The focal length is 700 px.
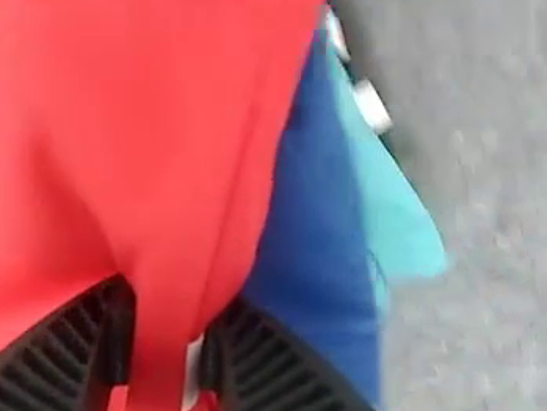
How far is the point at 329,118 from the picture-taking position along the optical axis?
0.676 feet

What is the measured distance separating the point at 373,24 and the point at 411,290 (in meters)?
0.097

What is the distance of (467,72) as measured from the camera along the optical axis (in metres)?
0.259

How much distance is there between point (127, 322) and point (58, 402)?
3.1cm

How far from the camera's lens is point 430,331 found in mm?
266

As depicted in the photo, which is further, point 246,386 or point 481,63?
point 481,63

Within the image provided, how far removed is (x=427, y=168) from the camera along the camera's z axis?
10.25 inches

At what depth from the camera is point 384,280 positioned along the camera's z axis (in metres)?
0.252

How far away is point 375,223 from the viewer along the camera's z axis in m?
0.226

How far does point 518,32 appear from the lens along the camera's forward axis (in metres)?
0.259

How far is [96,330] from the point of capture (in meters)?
0.116

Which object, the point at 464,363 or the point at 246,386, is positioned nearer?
the point at 246,386

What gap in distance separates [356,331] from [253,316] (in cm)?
8.2

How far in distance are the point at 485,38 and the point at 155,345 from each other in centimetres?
18.1

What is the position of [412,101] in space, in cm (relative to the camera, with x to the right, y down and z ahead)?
(5.0, -3.8, 25.8)

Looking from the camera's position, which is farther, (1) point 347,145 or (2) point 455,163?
(2) point 455,163

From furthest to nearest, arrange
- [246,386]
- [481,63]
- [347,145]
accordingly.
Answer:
[481,63], [347,145], [246,386]

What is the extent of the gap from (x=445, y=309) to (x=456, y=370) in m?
0.023

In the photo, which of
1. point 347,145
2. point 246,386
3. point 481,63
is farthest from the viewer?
point 481,63

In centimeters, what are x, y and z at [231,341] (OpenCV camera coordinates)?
(-0.7, 2.2, 11.7)

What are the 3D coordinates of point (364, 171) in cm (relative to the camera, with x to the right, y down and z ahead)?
(2.8, -1.0, 21.9)

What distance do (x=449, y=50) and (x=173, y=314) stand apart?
16.7cm

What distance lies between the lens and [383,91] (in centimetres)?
25.7
